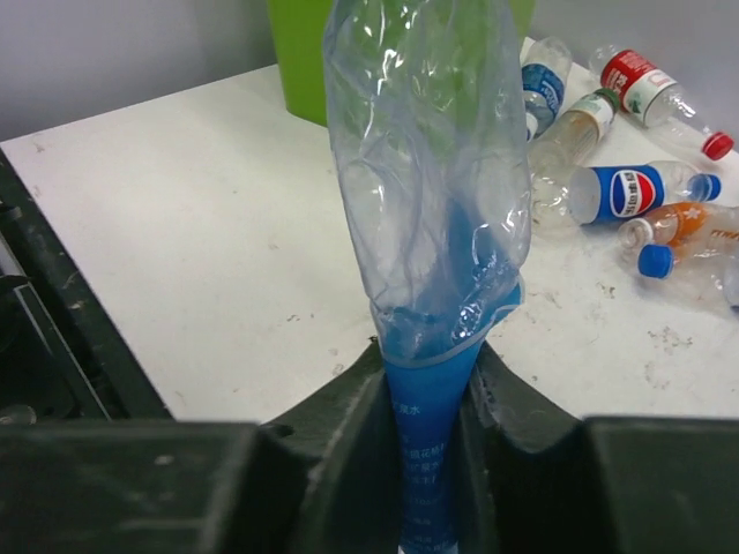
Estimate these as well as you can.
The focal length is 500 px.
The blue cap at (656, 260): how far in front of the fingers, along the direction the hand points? The remaining forward travel before the fingers are even with the blue cap at (656, 260) is 0.214 m.
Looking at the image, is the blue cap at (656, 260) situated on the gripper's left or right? The blue cap at (656, 260) lies to the gripper's right.
